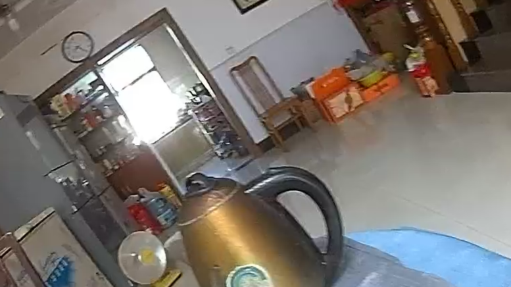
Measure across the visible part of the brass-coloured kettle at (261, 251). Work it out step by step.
Actual span: about 20.5 cm
Edge pixels: (187, 258), (342, 245)
Span in the image = sqrt((342 - 187)^2 + (258 - 245)^2) = 156 px
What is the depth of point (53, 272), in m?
2.114
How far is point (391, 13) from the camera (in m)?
4.077
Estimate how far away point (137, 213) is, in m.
4.311
